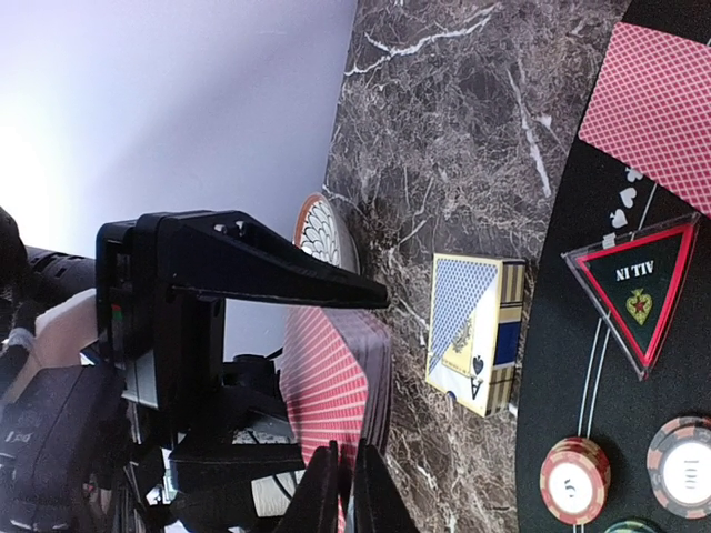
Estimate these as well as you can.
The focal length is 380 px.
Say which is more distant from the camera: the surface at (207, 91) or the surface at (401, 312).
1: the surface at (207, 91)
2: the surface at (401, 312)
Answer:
1
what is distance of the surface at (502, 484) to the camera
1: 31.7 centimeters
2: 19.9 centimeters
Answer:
2
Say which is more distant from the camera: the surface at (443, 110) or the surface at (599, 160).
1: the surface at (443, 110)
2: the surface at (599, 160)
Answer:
1
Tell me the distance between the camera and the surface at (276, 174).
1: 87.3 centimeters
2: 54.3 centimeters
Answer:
2
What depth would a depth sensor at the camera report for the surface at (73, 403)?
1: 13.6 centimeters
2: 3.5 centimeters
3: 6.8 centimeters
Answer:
3
